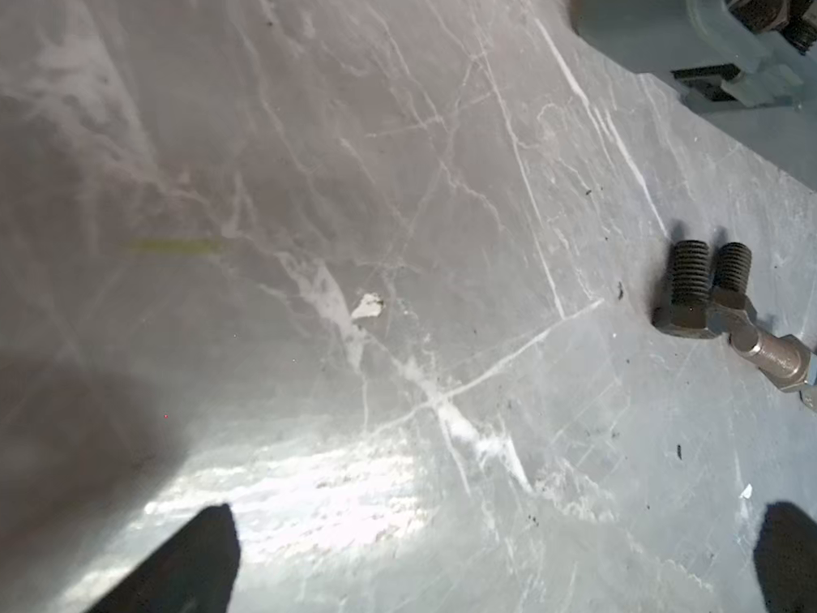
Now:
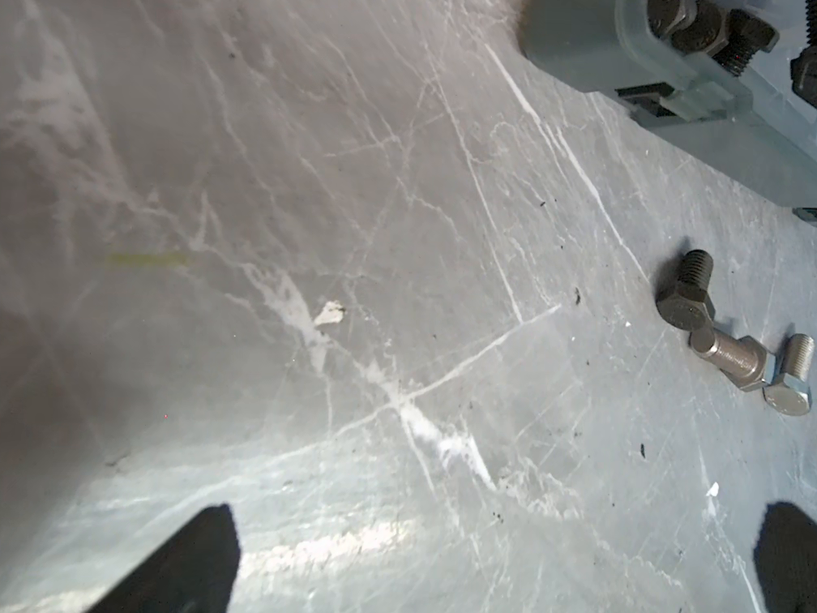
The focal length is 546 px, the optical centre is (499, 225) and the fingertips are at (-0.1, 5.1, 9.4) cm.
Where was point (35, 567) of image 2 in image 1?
[57, 576]
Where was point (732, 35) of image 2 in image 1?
[793, 14]
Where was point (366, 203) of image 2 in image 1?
[408, 188]
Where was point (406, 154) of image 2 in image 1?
[450, 136]
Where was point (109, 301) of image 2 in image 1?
[136, 291]
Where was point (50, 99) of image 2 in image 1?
[73, 67]
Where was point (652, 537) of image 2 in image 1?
[684, 541]
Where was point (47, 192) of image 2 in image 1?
[69, 171]
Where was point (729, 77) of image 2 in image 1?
[801, 60]
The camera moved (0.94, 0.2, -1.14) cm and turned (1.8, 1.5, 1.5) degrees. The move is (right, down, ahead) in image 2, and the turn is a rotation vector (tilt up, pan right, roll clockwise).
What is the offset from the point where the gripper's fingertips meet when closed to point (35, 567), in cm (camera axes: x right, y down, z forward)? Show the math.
Same point in image 1: (57, 576)
Lens distortion: small
Corrected for the turn = (57, 576) rotated by (-1.8, -1.5, -1.5) degrees = (33, 621)
Shift in y = 621 - 567 = 54 px
Pixels from centre = 621 - 225 = 396 px
Depth = (focal length * move down - pixels from centre * move ahead) / shift = (546 * 0.2 - 396 * (-1.14)) / 54 = (109.2 - (-451.44)) / 54 = 560.64 / 54 = 10.4 cm
Right of the camera ~ -8.9 cm
Down from the camera ~ 6.1 cm
From the fingertips = (right, down, depth) - fingertips = (-8.9, 6.1, 10.4) - (-0.1, 5.1, 9.4) = (-8.8, 1.0, 1.0) cm
Would closing now pinch that exact spot? no
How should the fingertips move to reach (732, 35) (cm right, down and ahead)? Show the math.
Same point in image 1: (793, 14)
Lens distortion: small
Corrected for the turn = (793, 14) rotated by (-1.8, -1.5, -1.5) degrees = (766, 29)
Shift in x = 766 - 732 = 34 px
Pixels from centre = 766 - 499 = 267 px
Depth = (focal length * move right - pixels from centre * move ahead) / shift = (546 * 0.94 - 267 * (-1.14)) / 34 = (513.24 - (-304.38)) / 34 = 817.62 / 34 = 24.0 cm
Right of the camera ~ 10.3 cm
Down from the camera ~ -7.8 cm
From the fingertips = (right, down, depth) - fingertips = (10.3, -7.8, 24.0) - (-0.1, 5.1, 9.4) = (10.4, -12.9, 14.6) cm
Would closing now pinch that exact spot? no
